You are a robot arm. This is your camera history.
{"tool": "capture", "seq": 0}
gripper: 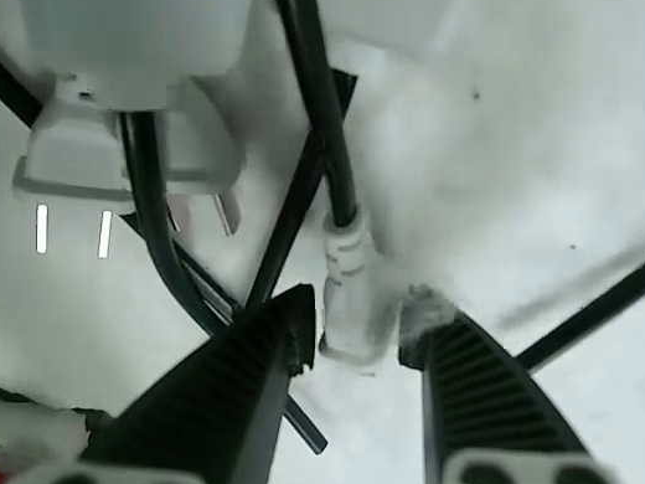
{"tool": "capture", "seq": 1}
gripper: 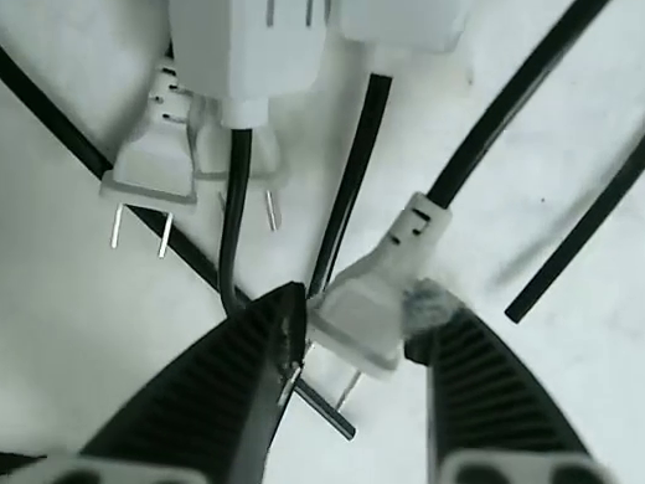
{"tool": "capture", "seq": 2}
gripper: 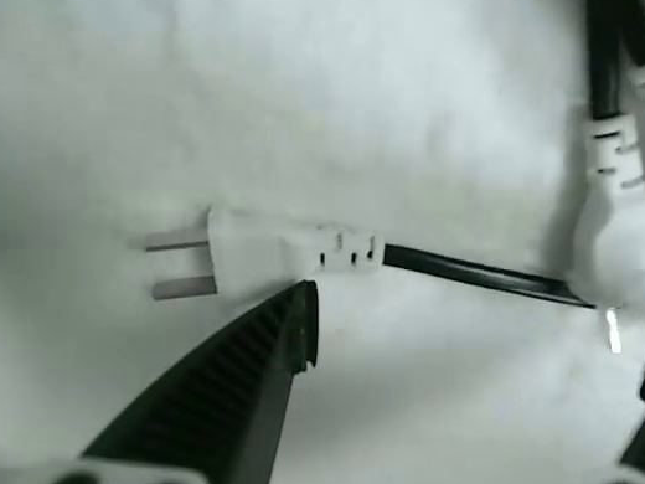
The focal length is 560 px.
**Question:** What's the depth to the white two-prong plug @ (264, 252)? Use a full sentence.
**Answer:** The camera is separated from the white two-prong plug @ (264, 252) by 0.140 m.

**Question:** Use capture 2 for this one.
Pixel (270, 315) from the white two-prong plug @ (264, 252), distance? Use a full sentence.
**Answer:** Measured point to point, pixel (270, 315) and the white two-prong plug @ (264, 252) are 0.022 m apart.

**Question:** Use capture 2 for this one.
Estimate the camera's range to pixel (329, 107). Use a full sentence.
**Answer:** Pixel (329, 107) is at a depth of 0.123 m.

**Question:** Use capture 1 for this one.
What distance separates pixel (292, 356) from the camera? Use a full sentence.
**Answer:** The distance from the camera to pixel (292, 356) is 0.124 m.

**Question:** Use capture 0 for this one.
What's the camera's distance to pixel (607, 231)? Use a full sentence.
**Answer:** The range from the camera to pixel (607, 231) is 0.110 m.

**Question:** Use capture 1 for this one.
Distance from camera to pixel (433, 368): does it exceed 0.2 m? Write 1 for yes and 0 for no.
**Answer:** 0

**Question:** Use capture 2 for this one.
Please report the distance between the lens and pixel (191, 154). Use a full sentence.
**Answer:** From where the picture was taken, pixel (191, 154) is about 0.131 m away.

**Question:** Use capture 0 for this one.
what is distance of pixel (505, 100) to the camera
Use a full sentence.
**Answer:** The distance from the camera to pixel (505, 100) is 0.098 m.

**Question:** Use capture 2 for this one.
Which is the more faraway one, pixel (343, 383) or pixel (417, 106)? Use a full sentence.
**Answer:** Of the pair pixel (343, 383) and pixel (417, 106), the one farther out is pixel (343, 383).

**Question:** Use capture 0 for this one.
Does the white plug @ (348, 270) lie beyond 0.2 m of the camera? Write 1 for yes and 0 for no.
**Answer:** 0

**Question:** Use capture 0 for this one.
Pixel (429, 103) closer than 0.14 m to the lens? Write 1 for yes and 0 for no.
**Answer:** 1

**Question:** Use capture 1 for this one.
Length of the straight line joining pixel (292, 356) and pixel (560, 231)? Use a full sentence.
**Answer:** Taking depth into account, pixel (292, 356) and pixel (560, 231) are 0.085 m apart.

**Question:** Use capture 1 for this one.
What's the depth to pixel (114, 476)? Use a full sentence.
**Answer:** The scene depth at pixel (114, 476) is 0.076 m.

